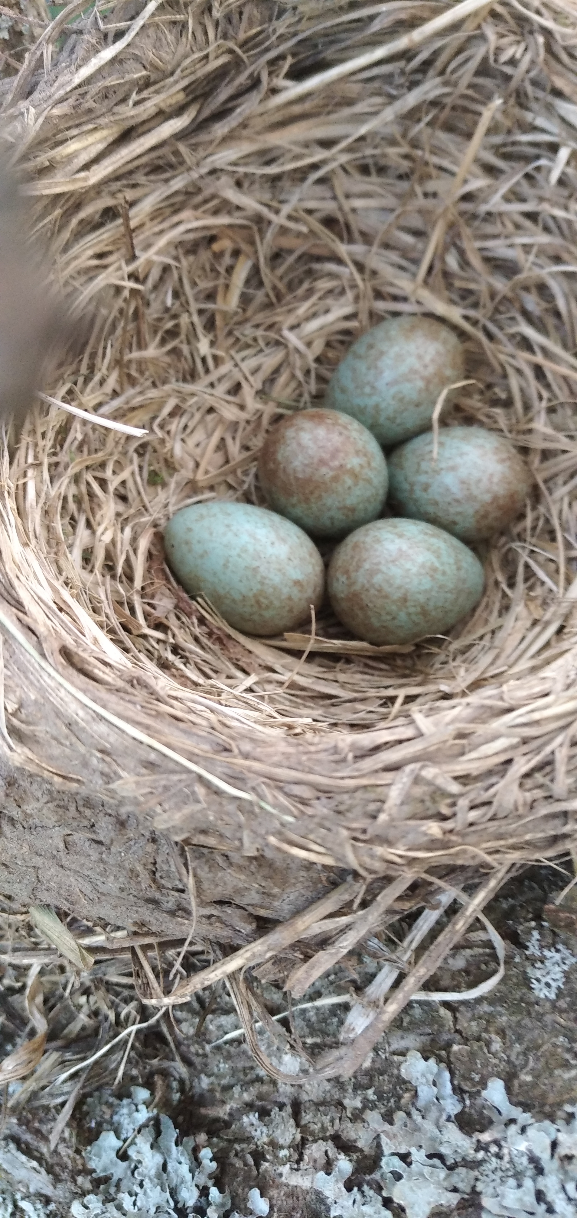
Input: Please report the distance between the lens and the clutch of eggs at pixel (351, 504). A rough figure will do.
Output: Roughly 0.17m
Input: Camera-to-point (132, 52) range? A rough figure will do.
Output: Roughly 0.16m
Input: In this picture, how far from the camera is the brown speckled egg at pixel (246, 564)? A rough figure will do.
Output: Roughly 0.16m
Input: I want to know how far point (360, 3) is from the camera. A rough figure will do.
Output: Roughly 0.17m
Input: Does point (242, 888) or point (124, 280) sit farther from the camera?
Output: Point (124, 280)
